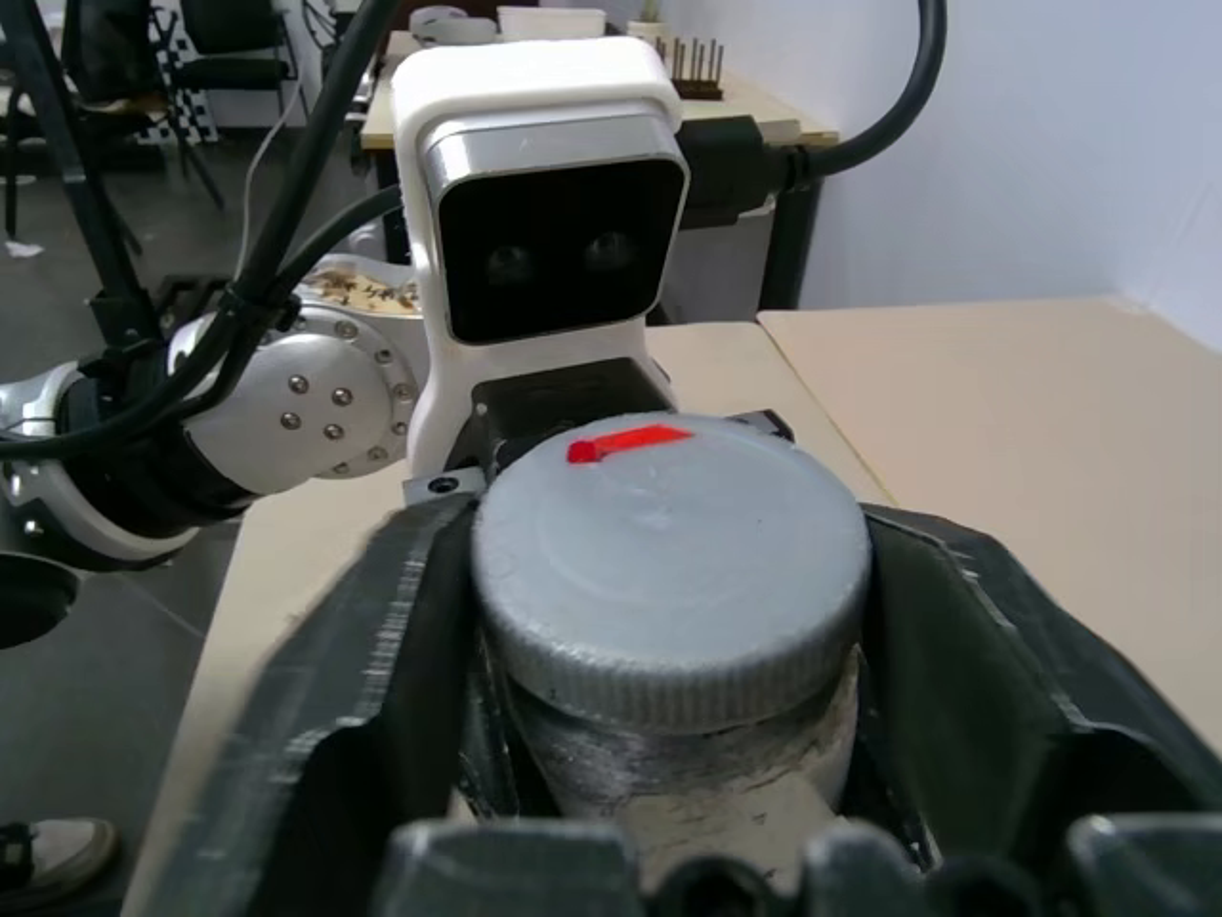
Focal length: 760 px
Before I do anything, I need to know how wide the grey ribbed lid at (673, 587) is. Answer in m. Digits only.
0.042
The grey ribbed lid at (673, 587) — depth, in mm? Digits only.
80
